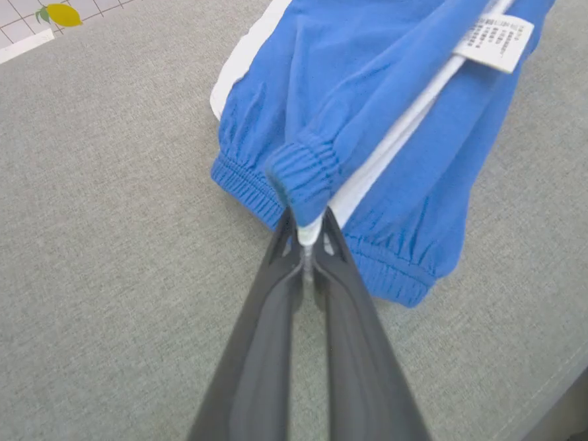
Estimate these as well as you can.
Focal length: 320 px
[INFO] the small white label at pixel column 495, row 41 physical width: 21 millimetres.
